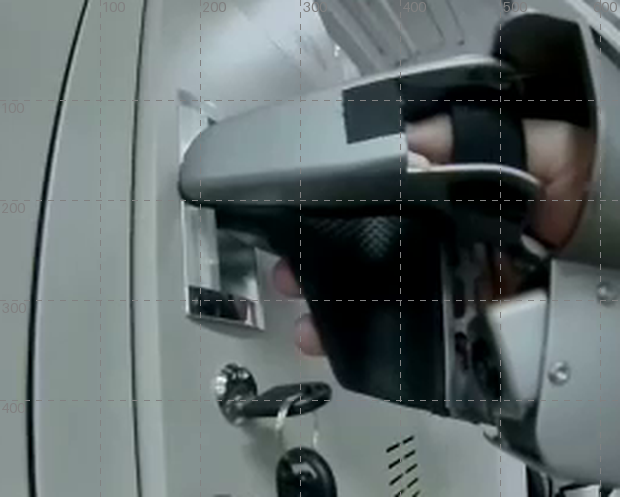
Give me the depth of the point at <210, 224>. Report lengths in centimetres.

Its depth is about 14.7 centimeters.

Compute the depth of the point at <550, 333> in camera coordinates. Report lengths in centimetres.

7.8 centimeters or so.

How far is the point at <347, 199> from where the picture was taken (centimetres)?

10.4 centimeters.

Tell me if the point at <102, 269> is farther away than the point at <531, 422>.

Yes.

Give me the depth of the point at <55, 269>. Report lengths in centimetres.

It's roughly 8.9 centimeters from the lens.

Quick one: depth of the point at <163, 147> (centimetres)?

Around 13.9 centimeters.

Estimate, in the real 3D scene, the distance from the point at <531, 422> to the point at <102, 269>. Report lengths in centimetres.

approx 12.6 centimeters

